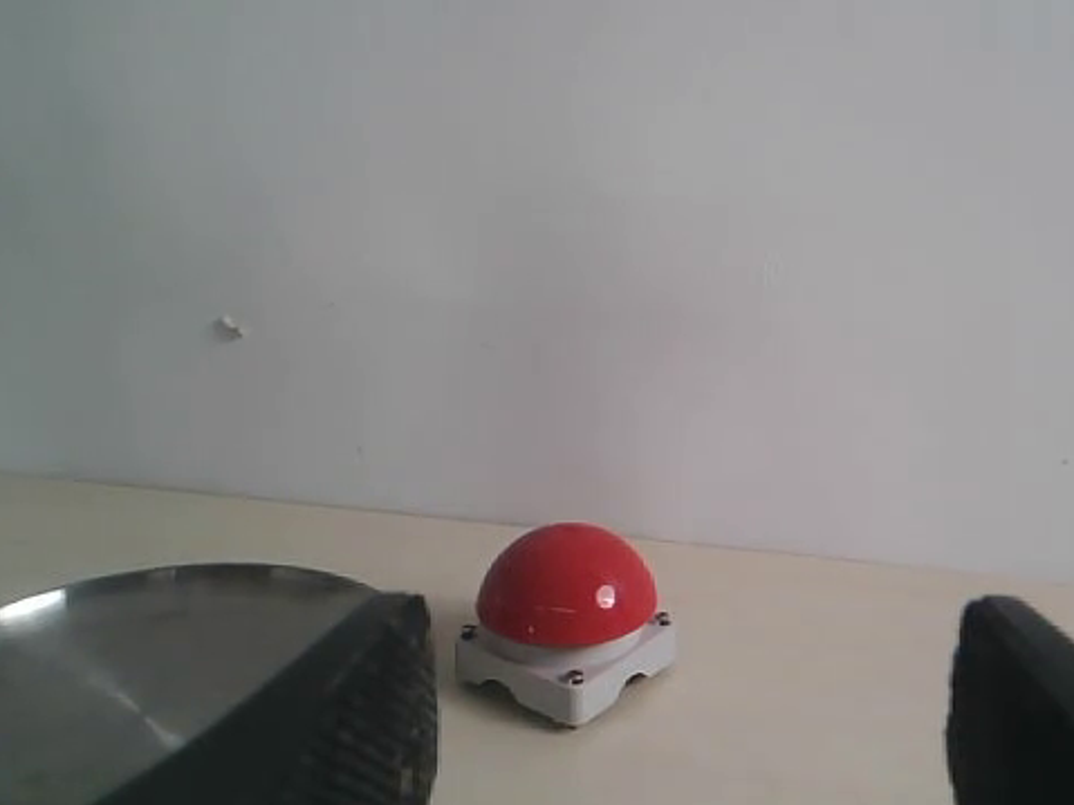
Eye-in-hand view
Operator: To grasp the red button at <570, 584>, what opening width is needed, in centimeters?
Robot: 8.4
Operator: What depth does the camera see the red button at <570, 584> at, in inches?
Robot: 20.7
